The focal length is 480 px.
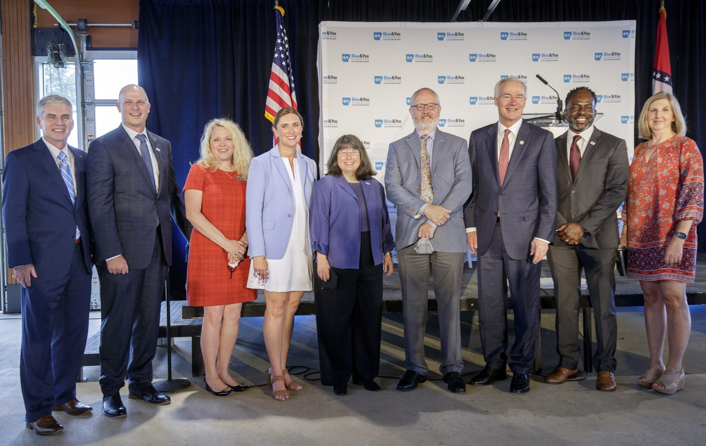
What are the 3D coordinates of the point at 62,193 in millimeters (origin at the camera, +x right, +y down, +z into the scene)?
(-1505, -151, 2508)

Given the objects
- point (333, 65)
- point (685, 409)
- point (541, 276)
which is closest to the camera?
point (685, 409)

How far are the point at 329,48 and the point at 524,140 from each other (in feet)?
10.3

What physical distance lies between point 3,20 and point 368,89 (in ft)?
13.6

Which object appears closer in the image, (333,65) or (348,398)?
(348,398)

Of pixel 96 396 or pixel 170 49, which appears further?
pixel 170 49

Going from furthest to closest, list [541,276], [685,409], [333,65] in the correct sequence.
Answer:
[333,65] > [541,276] > [685,409]

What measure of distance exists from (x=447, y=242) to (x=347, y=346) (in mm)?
868

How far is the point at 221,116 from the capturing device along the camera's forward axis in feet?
18.6

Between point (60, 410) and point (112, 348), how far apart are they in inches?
17.3

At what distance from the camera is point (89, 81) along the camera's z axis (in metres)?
5.78

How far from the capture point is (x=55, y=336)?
2.60m

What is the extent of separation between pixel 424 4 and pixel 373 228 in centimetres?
405

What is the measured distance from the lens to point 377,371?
117 inches

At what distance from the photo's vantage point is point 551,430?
2.34 metres

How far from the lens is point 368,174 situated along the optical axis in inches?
115

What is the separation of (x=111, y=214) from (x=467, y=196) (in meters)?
2.01

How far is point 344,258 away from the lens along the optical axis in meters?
2.80

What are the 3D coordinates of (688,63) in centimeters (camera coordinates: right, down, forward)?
(411, -195, 595)

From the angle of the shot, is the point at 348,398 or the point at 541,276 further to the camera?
the point at 541,276

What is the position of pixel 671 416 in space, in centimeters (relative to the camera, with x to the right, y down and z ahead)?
(164, 99, 249)

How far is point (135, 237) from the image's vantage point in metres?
2.67

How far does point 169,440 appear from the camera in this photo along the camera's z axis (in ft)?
7.64
